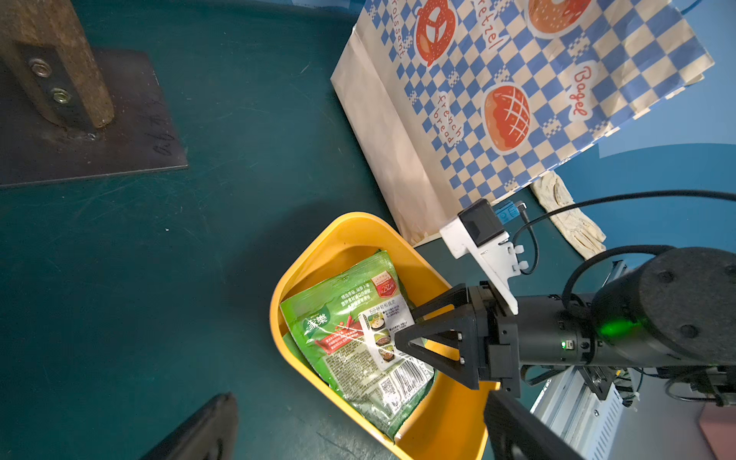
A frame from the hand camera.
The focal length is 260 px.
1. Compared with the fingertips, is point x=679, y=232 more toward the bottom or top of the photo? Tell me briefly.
Point x=679, y=232 is closer to the top edge than the fingertips.
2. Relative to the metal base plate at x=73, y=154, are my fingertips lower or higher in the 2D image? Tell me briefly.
In the 2D image, the fingertips appear lower than the metal base plate at x=73, y=154.
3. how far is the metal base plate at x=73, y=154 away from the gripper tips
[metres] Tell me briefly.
roughly 0.314 m
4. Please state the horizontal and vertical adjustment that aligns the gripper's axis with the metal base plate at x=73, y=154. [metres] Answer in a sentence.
Aligning the claw with the metal base plate at x=73, y=154 in the gripper's own frame takes 0.257 m to the left and 0.051 m up.
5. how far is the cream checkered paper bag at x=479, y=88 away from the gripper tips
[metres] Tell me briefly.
roughly 0.265 m
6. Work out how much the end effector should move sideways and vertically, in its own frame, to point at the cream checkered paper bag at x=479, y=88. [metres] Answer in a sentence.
It's 0.110 m to the right and 0.100 m up.
